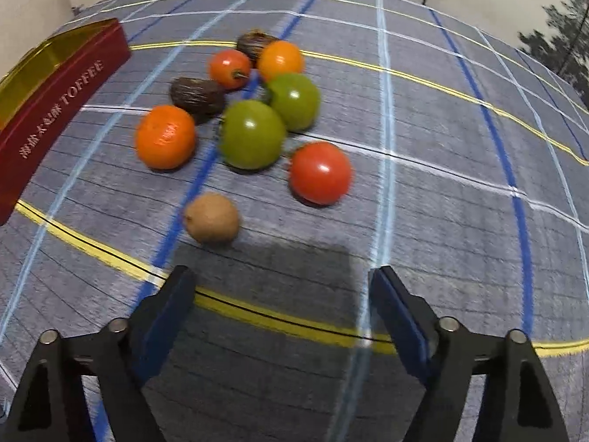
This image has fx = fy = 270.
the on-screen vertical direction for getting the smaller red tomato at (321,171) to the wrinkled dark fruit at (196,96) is up
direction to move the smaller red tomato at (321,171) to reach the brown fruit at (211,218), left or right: left
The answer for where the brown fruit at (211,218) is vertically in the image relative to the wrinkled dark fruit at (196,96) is down.
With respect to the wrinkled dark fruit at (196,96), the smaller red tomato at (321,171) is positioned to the right in the frame.
